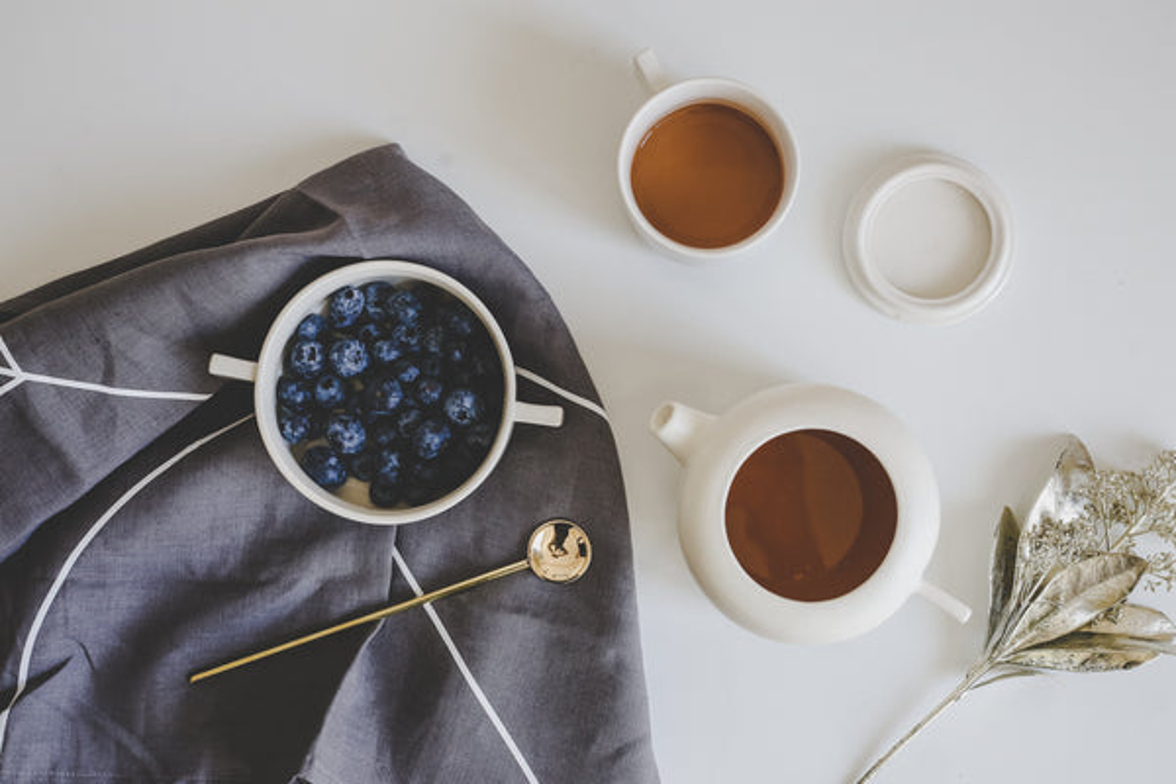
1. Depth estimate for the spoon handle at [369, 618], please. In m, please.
Around 0.473 meters.
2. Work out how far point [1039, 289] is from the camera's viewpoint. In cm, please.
Around 51.7 centimeters.
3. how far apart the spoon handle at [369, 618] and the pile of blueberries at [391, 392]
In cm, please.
Around 9.6 centimeters.
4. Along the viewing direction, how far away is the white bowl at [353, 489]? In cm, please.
Around 47.8 centimeters.
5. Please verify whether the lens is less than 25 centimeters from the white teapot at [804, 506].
No.
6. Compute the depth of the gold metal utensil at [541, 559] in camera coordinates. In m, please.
Around 0.477 meters.
